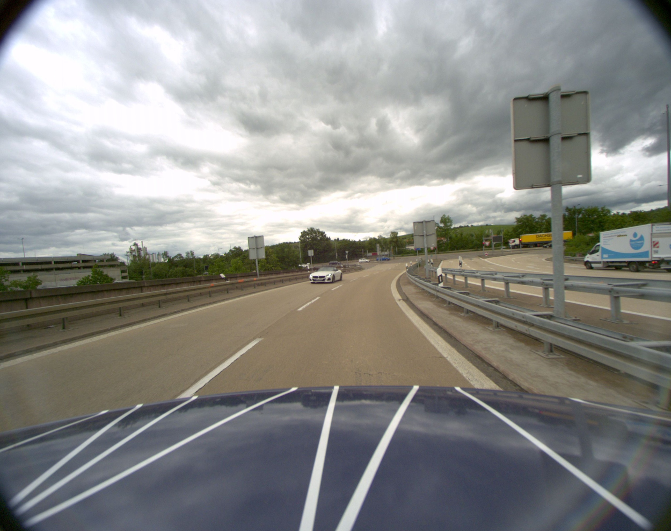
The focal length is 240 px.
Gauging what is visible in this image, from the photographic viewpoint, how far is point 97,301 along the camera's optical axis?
723 cm

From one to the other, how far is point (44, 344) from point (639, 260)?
2742 centimetres

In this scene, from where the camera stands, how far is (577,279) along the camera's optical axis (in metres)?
12.9

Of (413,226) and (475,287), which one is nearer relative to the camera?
(475,287)

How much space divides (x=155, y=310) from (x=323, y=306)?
6193mm

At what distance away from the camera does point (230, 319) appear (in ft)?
24.1

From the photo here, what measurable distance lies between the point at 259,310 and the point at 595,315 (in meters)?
9.17

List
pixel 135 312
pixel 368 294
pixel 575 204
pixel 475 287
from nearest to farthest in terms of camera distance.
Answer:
pixel 135 312 → pixel 475 287 → pixel 368 294 → pixel 575 204

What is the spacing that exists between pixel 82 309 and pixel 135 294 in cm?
291

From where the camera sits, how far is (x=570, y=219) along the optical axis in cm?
7086

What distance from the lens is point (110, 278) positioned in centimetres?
3062

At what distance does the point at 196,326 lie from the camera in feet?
21.7

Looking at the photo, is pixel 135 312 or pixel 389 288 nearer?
pixel 135 312

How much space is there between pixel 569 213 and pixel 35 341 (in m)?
103

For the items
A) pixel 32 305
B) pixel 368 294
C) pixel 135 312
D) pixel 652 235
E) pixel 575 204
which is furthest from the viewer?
pixel 575 204

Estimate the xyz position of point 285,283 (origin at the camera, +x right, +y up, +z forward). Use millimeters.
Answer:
(-4099, -1259, 18902)

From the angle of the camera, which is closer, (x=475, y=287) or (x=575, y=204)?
(x=475, y=287)

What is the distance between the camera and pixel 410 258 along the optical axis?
72.4 meters

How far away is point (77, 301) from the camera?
22.1 feet

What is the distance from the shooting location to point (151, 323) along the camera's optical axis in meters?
6.94

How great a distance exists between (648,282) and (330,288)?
15.1m

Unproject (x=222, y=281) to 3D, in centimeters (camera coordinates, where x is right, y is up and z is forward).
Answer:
(-643, -72, 1322)

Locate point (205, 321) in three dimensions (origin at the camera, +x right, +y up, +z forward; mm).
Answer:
(-3973, -1613, 7109)
